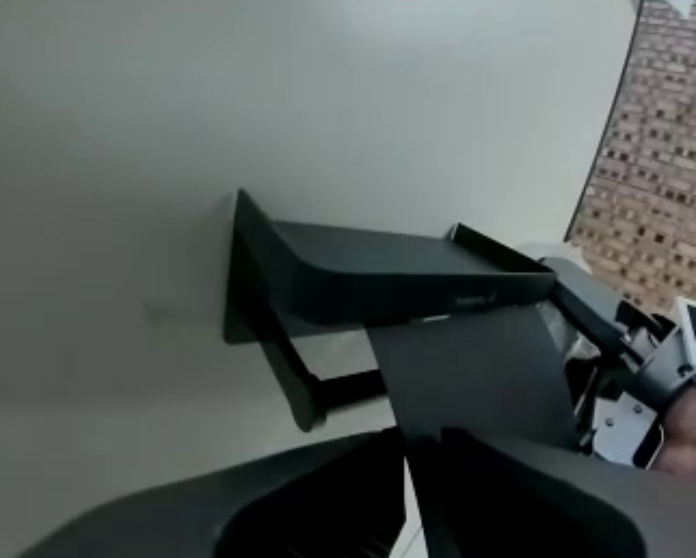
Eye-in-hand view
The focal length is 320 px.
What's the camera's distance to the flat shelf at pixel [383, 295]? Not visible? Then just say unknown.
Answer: roughly 12.0 cm
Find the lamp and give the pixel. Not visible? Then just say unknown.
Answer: unknown
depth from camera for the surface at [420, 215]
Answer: roughly 23.7 cm
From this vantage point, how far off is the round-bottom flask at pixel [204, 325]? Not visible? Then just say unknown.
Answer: unknown
